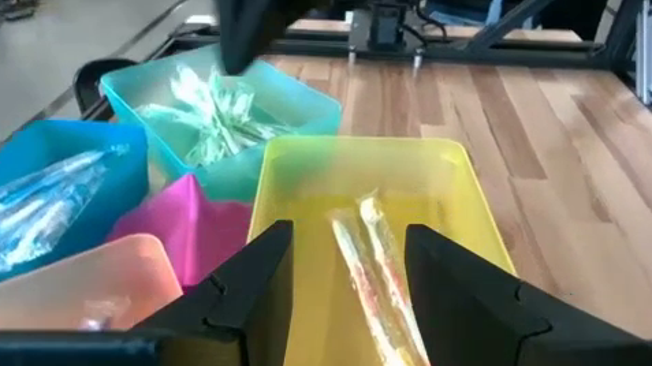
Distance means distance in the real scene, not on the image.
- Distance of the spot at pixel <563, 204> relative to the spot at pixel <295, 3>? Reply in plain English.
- Straight-line distance, the spot at pixel <295, 3> to the spot at pixel <563, 204>: 14.5 inches.
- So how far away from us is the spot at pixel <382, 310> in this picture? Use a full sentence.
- Seen from the camera, the spot at pixel <382, 310> lies at a depth of 13.4 inches.
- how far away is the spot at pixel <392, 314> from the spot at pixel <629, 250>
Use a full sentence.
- Between the spot at pixel <629, 250> and the spot at pixel <392, 314>, the distance is 9.5 inches.
